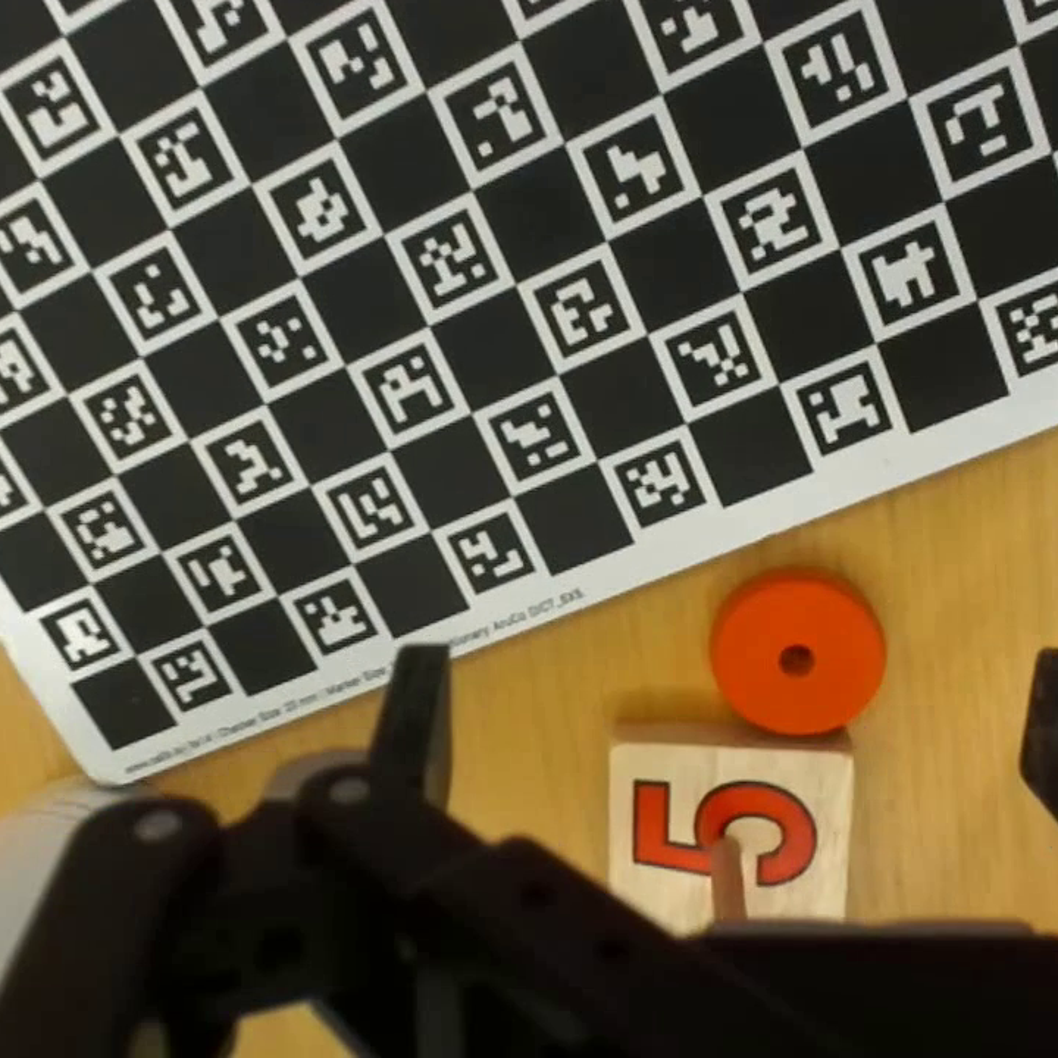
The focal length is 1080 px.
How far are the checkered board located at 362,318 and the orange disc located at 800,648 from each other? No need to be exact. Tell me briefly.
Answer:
About 12 centimetres apart.
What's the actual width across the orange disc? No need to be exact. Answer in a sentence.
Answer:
It's about 4 centimetres across.
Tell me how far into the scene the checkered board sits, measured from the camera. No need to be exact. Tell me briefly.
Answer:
Roughly 22 centimetres from the viewpoint.
